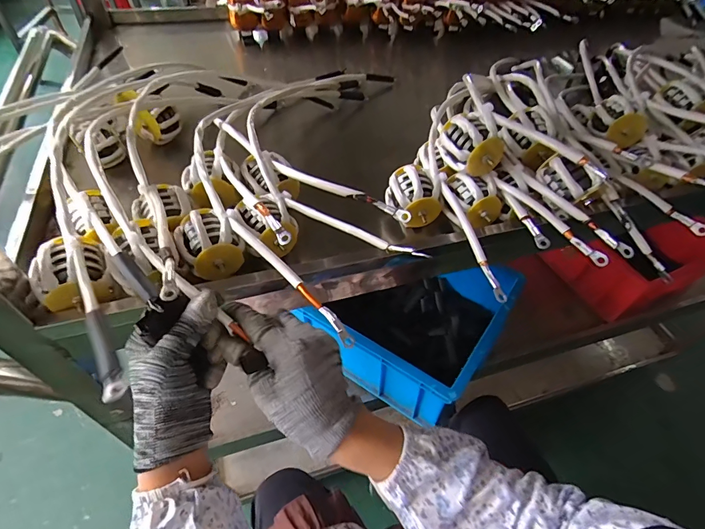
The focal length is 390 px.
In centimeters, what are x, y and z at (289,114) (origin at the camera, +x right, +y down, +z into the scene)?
(-9.7, -23.3, 60.8)

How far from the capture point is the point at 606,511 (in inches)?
11.28

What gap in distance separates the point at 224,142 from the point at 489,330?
0.473 meters

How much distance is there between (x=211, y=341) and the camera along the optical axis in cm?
31.3

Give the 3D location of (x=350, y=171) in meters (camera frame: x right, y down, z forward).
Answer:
(-0.003, -0.130, 0.547)

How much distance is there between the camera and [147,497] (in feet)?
0.877

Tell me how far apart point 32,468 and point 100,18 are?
3.903 feet

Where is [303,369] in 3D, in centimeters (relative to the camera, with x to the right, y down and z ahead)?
(-3.6, 7.7, 28.5)

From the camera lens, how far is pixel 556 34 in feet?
2.603

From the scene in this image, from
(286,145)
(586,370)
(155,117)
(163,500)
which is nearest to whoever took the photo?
(163,500)

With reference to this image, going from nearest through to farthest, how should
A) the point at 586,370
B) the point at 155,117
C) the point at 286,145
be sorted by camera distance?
the point at 155,117, the point at 286,145, the point at 586,370

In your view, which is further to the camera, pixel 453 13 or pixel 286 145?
pixel 453 13

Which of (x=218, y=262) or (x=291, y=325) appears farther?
(x=218, y=262)

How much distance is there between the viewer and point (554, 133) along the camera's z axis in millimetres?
421

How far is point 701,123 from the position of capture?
427mm

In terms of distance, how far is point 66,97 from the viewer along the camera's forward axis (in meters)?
0.446

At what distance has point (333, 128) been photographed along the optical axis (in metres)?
0.597

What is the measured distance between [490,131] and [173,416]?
379 millimetres

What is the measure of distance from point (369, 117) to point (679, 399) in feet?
5.186

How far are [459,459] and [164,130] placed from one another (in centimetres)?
51.1

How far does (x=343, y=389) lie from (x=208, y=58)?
769 mm

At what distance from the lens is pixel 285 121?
23.78 inches

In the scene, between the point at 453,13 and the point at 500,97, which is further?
the point at 453,13
